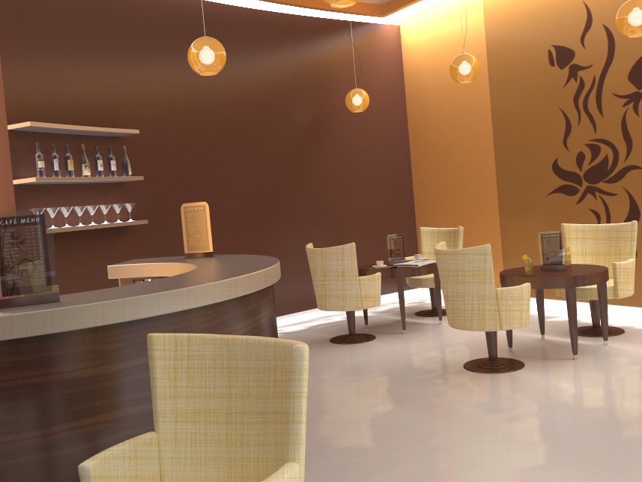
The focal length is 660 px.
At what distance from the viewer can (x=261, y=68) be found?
7.91 meters

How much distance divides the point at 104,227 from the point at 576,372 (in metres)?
4.10

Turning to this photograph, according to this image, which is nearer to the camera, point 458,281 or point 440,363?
point 458,281

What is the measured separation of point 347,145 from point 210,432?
6691mm

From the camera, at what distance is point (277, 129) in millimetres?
8057

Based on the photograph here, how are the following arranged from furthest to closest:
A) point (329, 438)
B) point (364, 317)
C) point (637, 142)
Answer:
1. point (364, 317)
2. point (637, 142)
3. point (329, 438)

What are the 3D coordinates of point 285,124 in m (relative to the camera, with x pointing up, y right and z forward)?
(1.44, -0.43, 8.14)

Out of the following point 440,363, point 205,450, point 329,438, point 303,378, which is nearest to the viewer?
point 303,378

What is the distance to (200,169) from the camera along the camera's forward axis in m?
7.26

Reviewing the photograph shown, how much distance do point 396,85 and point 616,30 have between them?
126 inches

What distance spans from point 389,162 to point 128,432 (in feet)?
22.3

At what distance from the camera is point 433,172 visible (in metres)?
9.03

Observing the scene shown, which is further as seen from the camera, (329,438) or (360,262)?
(360,262)

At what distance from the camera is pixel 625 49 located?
660 centimetres

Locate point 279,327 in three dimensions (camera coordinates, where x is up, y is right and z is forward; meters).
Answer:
(-1.02, -0.50, 7.85)

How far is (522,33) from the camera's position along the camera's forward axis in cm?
759

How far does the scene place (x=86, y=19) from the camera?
6.14 m

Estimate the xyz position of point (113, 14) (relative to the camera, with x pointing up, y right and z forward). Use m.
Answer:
(2.22, -2.03, 6.42)

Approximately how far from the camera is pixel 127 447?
2267 millimetres

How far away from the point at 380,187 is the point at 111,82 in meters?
4.01

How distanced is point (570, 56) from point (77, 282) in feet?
18.1

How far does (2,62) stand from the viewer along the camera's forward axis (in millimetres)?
5303

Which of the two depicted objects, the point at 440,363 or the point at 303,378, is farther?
the point at 440,363
